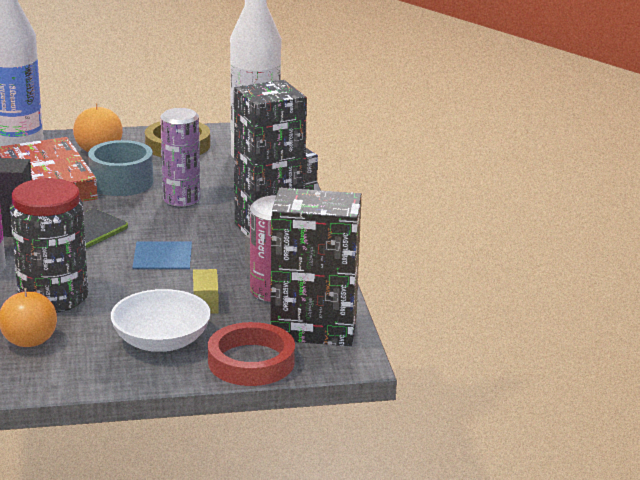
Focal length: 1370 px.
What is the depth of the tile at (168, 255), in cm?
181.0
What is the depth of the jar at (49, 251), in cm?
166.1
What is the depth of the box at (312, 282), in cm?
163.1
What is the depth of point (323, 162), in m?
3.597
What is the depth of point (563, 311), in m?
2.934
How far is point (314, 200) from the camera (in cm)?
158.0
